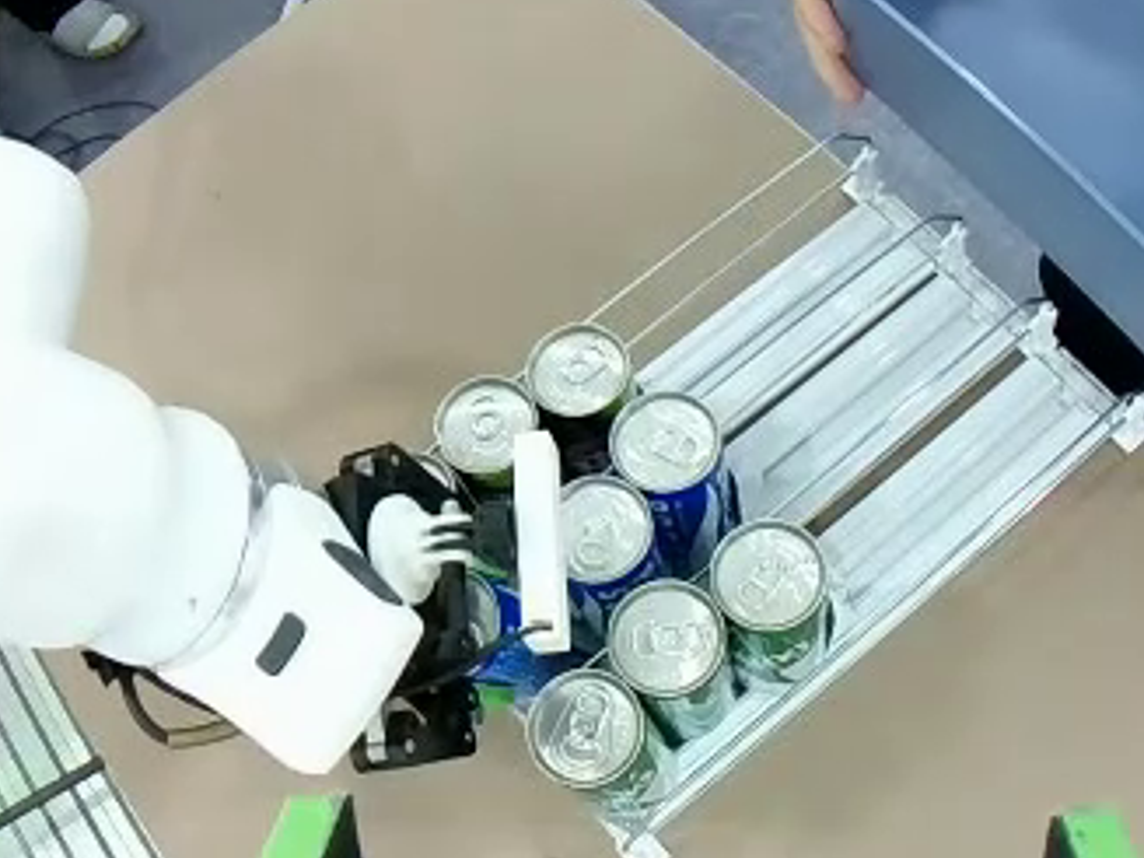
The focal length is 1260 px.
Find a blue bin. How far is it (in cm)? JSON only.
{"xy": [1121, 5], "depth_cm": 56.4}
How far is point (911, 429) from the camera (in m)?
0.713
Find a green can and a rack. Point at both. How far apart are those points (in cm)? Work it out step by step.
Green can: at (592, 740), depth ~ 53.0 cm
Rack: at (904, 407), depth ~ 71.9 cm
Offset across the image ~ 22.6 cm
Depth offset = 71.9 - 53.0 = 18.9 cm
Distance = sqrt(offset across the image**2 + depth offset**2) = sqrt(22.6**2 + 18.9**2) = 29.5 cm
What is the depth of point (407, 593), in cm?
43.2
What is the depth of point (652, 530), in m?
0.580
